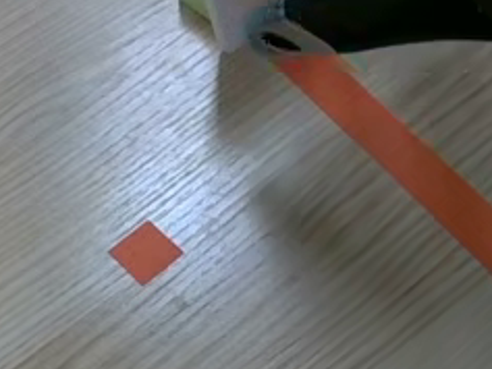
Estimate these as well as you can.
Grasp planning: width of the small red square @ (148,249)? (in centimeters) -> The small red square @ (148,249): about 2 centimetres.
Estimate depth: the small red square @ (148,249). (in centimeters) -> I'd estimate 31 centimetres.
